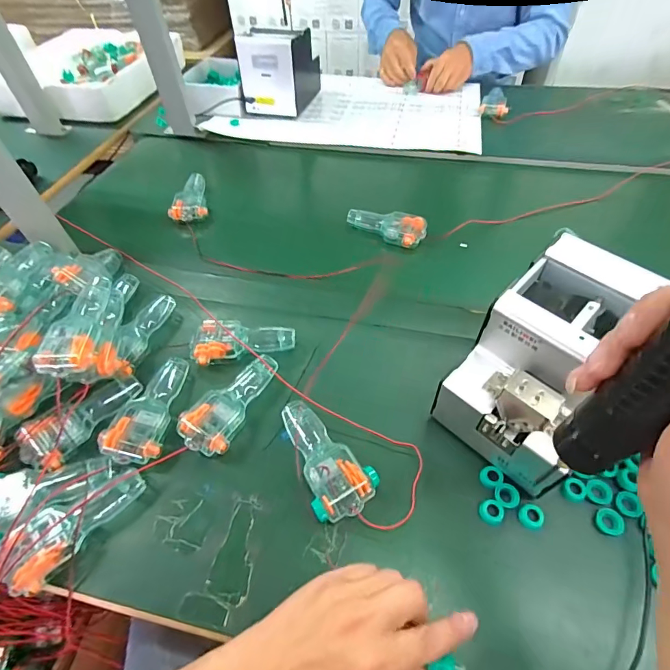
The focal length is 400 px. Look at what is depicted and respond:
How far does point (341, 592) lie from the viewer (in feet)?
0.91

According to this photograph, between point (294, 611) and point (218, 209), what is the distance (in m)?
0.95

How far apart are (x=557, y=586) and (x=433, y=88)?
1025 millimetres

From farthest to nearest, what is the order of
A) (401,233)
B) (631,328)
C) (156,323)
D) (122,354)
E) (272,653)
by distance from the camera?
(401,233) → (156,323) → (122,354) → (272,653) → (631,328)

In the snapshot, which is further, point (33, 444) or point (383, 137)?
point (383, 137)

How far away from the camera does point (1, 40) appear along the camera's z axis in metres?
0.75

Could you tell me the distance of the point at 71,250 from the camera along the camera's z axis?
591mm

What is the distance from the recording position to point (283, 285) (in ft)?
1.95

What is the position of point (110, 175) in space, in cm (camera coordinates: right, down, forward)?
(-46.8, -33.3, 84.0)

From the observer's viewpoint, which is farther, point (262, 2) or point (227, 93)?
point (262, 2)

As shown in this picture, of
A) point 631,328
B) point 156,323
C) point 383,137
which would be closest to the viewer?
point 631,328

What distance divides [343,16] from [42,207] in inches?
59.43

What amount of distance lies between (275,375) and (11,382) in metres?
0.26

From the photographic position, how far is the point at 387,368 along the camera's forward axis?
47.7 centimetres

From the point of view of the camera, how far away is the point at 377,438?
1.372 feet

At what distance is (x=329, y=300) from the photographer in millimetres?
592

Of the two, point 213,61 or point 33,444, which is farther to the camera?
point 213,61

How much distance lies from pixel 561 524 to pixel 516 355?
158 mm

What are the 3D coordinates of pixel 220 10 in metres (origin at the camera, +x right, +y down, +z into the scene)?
(-0.445, -1.265, 1.570)

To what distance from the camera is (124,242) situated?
3.032 feet

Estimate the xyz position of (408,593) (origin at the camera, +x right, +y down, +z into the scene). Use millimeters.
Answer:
(51, 178, 277)

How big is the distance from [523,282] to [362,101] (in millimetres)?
803

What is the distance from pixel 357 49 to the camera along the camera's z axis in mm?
1621
